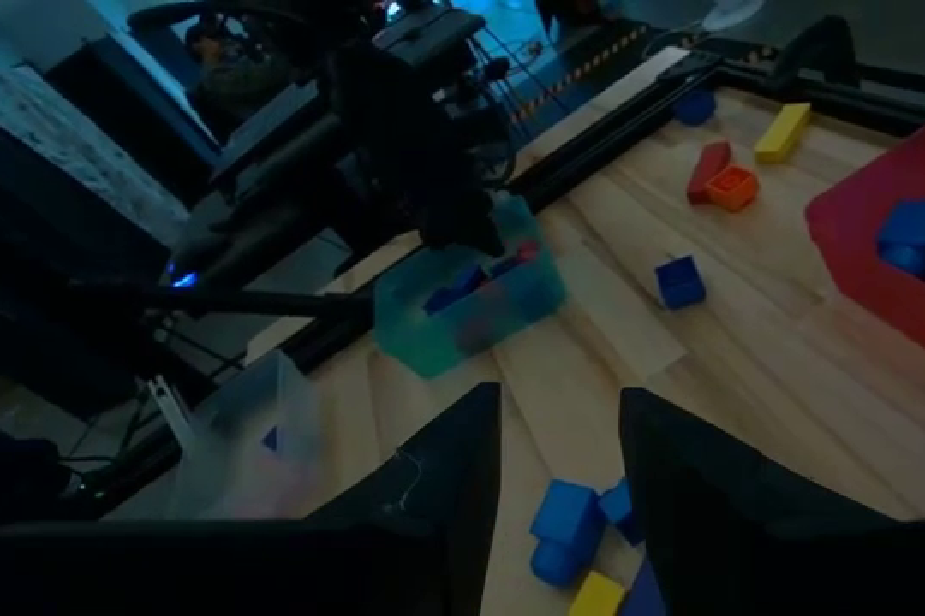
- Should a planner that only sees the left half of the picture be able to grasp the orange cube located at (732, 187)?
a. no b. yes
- a
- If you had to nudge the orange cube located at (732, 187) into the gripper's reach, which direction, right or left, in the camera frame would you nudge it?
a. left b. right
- a
